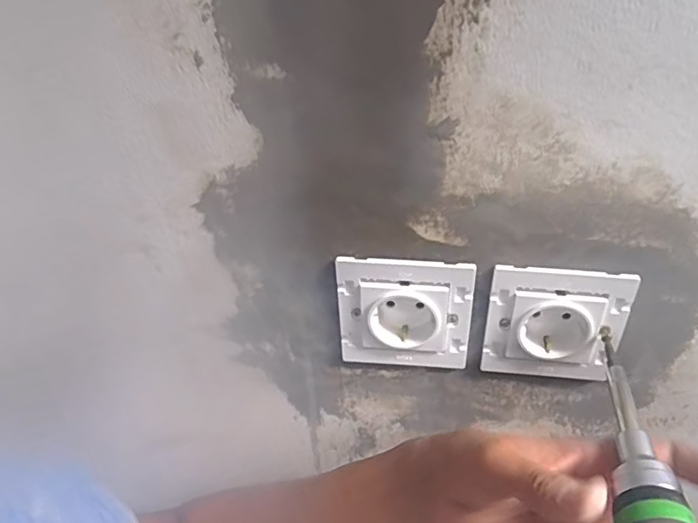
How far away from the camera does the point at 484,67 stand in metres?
0.257

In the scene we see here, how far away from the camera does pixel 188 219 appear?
33.1 centimetres

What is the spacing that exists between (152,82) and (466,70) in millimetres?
156

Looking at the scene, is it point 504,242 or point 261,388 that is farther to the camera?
point 261,388

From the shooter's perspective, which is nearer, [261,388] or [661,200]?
[661,200]

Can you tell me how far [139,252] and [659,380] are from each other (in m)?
0.346

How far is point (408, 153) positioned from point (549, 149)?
72 mm

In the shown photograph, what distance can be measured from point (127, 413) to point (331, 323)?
20.1 centimetres

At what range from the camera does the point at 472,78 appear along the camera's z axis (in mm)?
260

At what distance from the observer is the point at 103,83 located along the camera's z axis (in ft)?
0.977

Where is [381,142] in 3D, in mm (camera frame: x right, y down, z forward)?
(18, -61, 287)

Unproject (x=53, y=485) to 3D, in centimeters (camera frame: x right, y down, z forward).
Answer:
(-16.4, 12.6, 31.0)

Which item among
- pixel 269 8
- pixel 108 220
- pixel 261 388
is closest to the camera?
pixel 269 8

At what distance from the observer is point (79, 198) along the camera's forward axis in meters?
0.342

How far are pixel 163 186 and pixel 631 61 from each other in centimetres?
25.0

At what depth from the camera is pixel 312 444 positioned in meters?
0.427

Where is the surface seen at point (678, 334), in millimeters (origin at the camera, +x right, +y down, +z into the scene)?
(205, 45, 316)

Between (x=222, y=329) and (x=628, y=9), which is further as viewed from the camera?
(x=222, y=329)

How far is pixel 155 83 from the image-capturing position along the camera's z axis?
29.2cm

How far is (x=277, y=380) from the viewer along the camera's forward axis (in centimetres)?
39.2

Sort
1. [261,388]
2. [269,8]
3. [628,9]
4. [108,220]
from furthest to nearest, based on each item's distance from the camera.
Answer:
[261,388] > [108,220] > [269,8] > [628,9]

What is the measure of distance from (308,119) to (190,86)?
61mm

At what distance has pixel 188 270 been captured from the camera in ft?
1.157
